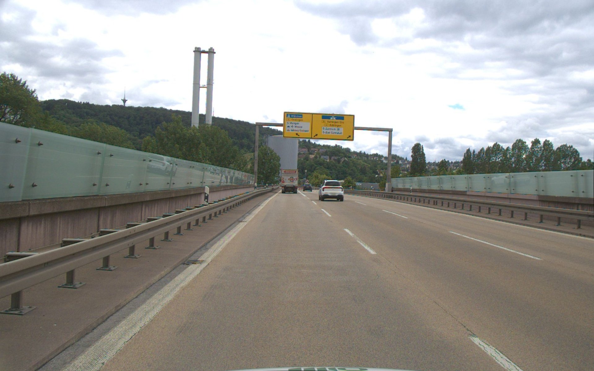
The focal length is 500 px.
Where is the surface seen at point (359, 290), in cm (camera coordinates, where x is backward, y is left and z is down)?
(-734, -86, 152)

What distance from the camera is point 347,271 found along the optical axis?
351 inches

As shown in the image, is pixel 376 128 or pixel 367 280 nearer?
pixel 367 280

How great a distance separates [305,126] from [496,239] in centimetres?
4305

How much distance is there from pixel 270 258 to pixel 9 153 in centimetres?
513

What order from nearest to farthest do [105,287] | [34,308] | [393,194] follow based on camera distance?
[34,308], [105,287], [393,194]

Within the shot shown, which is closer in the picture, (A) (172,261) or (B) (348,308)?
(B) (348,308)

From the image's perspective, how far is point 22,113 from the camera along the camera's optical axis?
5190cm

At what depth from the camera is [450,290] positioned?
7.38 meters

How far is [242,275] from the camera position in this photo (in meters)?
8.33

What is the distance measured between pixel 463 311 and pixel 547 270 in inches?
163

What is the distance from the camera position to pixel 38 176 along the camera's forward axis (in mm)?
7477

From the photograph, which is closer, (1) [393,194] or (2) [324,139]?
(1) [393,194]

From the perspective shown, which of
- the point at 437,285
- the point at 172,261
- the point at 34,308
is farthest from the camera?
the point at 172,261

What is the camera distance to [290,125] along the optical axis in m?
56.3

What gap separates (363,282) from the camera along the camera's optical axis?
25.8ft

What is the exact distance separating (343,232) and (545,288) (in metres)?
8.38

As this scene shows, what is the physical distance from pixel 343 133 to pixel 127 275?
4980cm

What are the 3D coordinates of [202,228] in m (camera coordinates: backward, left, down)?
(-15.21, 3.02, 1.34)

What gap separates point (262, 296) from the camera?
6.79 meters

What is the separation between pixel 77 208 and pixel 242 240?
516cm

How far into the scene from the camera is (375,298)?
272 inches

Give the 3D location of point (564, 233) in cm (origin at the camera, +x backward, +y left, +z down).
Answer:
(-1655, -869, 160)
